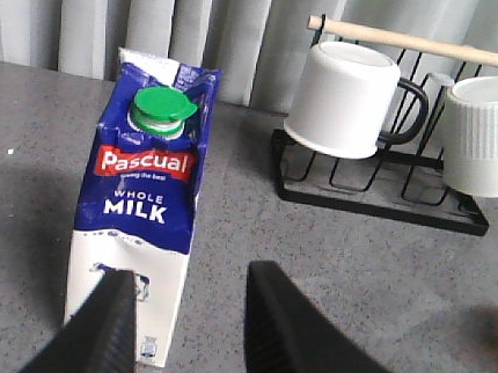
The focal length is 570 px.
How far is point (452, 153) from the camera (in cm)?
57.4
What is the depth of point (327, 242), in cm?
55.8
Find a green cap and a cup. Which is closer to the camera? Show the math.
Green cap: at (161, 108), depth ~ 30.8 cm
Cup: at (490, 109), depth ~ 52.4 cm
Compare the depths: 30.8 < 52.4
Closer to the camera: green cap
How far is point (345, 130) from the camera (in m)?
0.532
